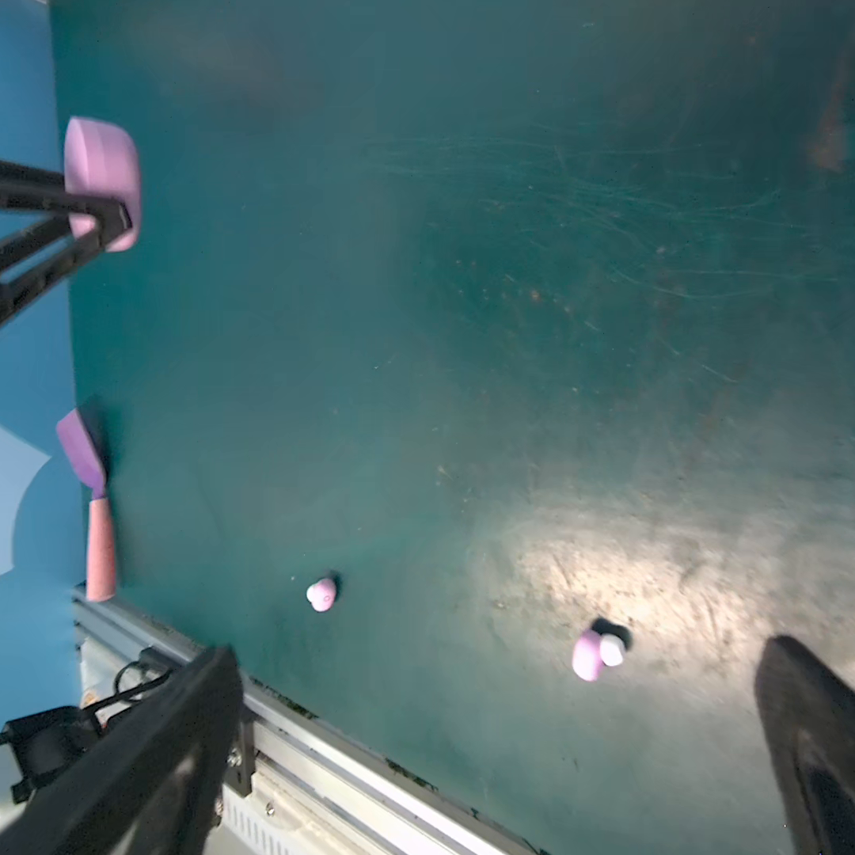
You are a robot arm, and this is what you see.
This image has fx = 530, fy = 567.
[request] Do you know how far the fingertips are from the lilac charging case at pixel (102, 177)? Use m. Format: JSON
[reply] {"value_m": 0.280}
